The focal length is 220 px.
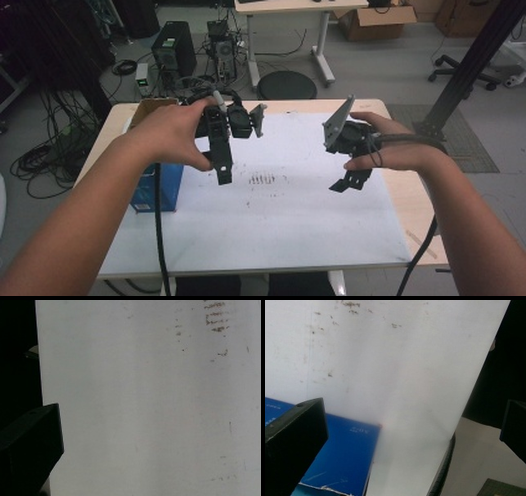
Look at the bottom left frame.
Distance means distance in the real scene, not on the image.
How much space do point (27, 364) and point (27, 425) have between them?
0.39 metres

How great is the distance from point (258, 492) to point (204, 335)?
0.22 metres

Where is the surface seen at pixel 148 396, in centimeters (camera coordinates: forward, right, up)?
(28.7, 2.4, 0.1)

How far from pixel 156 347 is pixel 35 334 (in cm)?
30.1

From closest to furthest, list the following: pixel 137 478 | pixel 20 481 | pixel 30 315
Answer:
pixel 20 481 → pixel 137 478 → pixel 30 315

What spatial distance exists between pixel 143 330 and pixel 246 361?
0.14 m

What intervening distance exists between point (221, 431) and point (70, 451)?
197 millimetres

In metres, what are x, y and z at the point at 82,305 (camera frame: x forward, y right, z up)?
(0.297, -0.063, 0.123)

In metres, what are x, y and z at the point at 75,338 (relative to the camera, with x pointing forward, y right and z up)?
(0.295, -0.072, 0.079)

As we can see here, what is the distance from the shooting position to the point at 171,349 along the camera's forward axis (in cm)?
29.0

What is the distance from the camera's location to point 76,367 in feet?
0.96

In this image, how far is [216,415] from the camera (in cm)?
28.3

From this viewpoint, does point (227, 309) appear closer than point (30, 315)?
Yes

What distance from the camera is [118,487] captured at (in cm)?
28.1

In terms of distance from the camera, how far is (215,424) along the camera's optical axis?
0.28 m

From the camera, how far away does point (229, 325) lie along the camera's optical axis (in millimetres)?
289

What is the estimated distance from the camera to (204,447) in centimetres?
28.0

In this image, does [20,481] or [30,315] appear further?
[30,315]

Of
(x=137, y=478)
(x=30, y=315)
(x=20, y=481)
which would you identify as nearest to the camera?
(x=20, y=481)

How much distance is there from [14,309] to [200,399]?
38.1cm

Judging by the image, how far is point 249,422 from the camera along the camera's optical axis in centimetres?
28.0

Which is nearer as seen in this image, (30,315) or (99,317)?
(99,317)

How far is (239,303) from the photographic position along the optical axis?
29.1cm
